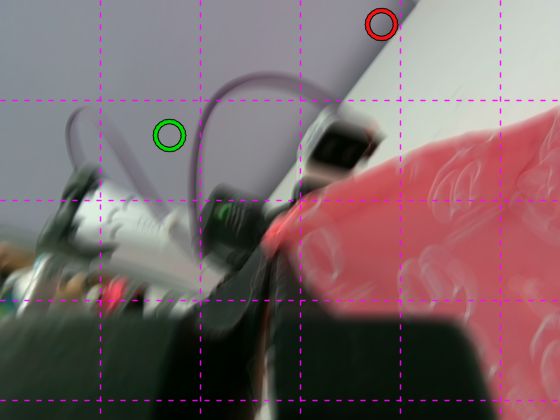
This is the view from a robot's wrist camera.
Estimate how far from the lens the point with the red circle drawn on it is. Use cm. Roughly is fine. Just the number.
77
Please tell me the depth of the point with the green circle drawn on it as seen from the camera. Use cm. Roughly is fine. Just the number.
76
